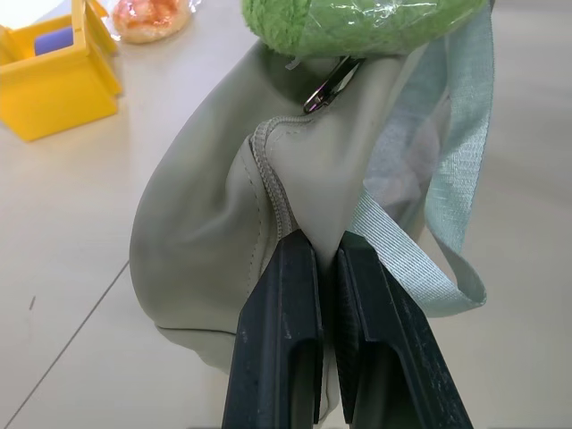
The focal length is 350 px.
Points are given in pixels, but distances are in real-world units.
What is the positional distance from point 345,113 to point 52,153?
1.166ft

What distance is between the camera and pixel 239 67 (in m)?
0.114

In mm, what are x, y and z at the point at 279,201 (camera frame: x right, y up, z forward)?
(-2, 4, 93)

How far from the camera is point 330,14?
0.088m

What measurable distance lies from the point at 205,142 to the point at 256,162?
18mm

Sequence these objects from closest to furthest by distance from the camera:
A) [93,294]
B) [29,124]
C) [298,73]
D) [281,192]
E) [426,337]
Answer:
[426,337], [281,192], [298,73], [93,294], [29,124]

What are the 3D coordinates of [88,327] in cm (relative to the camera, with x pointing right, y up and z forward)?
(-13.5, -7.6, 23.8)

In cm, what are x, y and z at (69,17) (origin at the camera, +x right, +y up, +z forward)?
(-24.8, 22.7, 39.7)

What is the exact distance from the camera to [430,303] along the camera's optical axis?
10.8 centimetres

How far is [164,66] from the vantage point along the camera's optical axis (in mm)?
405

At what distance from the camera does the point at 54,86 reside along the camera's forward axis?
1.055 ft

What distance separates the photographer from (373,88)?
0.096 m

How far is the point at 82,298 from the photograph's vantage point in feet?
0.822

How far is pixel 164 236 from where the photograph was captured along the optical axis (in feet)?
0.322

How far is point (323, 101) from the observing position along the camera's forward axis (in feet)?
0.349

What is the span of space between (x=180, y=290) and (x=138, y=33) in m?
0.425

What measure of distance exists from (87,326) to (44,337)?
0.100 ft

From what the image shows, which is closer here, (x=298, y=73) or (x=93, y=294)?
(x=298, y=73)

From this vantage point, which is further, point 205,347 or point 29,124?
point 29,124

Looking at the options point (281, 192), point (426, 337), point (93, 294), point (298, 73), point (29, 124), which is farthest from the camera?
point (29, 124)

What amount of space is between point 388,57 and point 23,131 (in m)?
0.385

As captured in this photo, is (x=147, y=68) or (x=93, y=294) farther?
(x=147, y=68)

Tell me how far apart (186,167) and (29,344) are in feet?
0.741
